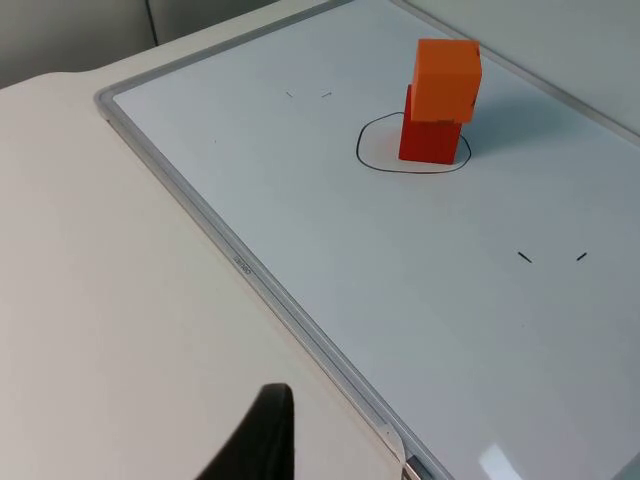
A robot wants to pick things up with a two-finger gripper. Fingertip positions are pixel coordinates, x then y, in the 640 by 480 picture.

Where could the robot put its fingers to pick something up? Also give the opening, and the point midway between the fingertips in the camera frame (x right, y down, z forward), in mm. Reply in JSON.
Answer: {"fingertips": [[400, 86], [487, 89]], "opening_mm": 73, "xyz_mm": [102, -139, 526]}

